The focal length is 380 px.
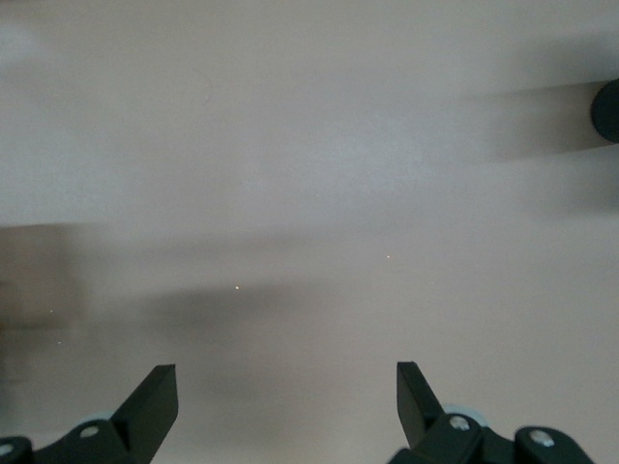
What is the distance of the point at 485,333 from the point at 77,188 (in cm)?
69.2

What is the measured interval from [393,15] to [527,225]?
37.8cm

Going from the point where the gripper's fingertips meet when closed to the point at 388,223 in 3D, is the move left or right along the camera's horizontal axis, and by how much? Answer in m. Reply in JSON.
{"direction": "right", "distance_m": 0.130}

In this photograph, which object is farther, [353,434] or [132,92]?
[353,434]

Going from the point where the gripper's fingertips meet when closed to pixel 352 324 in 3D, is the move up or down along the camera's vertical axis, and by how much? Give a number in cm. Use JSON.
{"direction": "down", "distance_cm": 8.7}

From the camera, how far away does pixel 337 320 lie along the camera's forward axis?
1.979 feet

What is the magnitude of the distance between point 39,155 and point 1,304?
0.259m

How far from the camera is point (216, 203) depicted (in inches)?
23.14

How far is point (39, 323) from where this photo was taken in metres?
0.618

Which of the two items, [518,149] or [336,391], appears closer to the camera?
[518,149]

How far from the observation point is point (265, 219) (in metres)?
0.588

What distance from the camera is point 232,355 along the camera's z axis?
24.20 inches

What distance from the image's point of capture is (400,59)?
55.6 centimetres

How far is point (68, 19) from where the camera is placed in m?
0.562

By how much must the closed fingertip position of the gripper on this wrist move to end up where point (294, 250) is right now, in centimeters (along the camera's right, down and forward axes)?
(-1.7, -3.2, 42.9)

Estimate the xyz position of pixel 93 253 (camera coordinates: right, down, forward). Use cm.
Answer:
(-35.4, 3.3, 60.2)

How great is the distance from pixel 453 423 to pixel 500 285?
0.551 meters

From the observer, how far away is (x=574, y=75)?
0.551 m

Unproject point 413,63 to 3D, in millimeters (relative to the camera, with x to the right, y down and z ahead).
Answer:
(152, -255, 556)

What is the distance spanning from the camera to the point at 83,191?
59.1cm

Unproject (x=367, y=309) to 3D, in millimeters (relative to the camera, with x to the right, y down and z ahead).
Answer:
(88, 122, 600)

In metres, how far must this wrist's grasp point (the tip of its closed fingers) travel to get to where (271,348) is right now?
0.469

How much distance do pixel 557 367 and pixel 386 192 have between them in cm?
40.1

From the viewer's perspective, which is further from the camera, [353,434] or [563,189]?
[353,434]

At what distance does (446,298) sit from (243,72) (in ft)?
1.550
